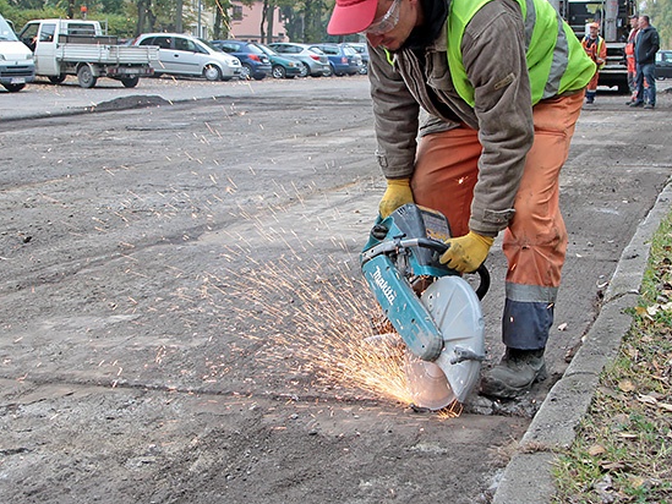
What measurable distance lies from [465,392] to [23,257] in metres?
4.03

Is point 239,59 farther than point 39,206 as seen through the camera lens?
Yes

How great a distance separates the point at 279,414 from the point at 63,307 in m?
2.09

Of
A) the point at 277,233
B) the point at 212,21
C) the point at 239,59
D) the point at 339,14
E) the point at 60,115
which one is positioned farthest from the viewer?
the point at 212,21

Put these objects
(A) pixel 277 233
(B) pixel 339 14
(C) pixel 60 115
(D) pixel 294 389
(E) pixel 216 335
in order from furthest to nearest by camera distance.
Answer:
(C) pixel 60 115 → (A) pixel 277 233 → (E) pixel 216 335 → (D) pixel 294 389 → (B) pixel 339 14

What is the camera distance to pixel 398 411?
402 cm

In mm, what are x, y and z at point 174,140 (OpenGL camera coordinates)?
(-2341, 1628, -14870)

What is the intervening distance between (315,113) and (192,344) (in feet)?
53.6

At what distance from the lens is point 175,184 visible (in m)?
10.3

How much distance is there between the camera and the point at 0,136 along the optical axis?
50.3ft

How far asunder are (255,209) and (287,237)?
53.7 inches

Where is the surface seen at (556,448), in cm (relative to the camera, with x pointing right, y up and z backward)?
(73, -65, -339)

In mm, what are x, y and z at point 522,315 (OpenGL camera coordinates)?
(737, -249, -4024)

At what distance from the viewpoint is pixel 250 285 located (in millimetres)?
6023

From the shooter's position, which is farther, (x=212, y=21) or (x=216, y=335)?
(x=212, y=21)

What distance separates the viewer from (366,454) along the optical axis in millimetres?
3588

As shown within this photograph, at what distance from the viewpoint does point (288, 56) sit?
44.0 metres

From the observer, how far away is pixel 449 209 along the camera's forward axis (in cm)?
438

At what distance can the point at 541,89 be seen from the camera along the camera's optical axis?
399cm

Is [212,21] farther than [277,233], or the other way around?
[212,21]

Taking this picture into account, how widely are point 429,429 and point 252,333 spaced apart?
1.48 meters

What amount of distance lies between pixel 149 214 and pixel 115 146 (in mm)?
5785

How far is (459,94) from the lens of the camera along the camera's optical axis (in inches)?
149
